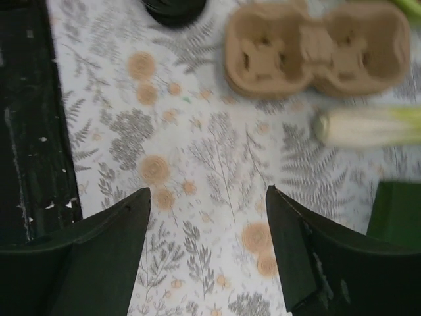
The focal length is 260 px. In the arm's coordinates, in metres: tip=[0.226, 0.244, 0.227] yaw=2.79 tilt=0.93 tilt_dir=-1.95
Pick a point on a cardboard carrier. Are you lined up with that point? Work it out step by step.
Cardboard carrier: pixel (315, 49)
Spot straight below the gripper: (204, 182)
Offset right in the picture ≈ 0.125 m
Offset up in the picture ≈ 0.156 m
Picture right, in the arm's axes = (cos(yaw), sin(yaw)) = (cos(2.79), sin(2.79)) = (-0.939, 0.344)
Picture up, in the arm's axes = (-sin(yaw), cos(yaw)) = (-0.344, -0.939)
Move = offset right * picture right + offset up * picture up = 0.125 * (-0.939, 0.344) + 0.156 * (-0.344, -0.939) = (-0.171, -0.103) m
Goal = tip + move = (0.226, 0.244) + (-0.171, -0.103) = (0.055, 0.141) m
Length of the move = sqrt((-0.171)^2 + (-0.103)^2) = 0.200 m
Lined up (within 0.02 m)? 0.200 >= 0.02, so no
